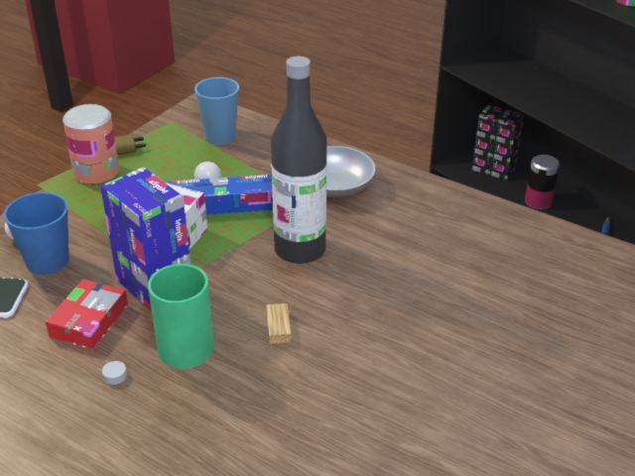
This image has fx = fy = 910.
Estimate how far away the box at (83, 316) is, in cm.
123.5
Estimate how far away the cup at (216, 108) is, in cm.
153.5
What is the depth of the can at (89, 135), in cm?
144.0
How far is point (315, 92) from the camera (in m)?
3.293
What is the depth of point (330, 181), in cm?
146.4
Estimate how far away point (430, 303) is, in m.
1.240
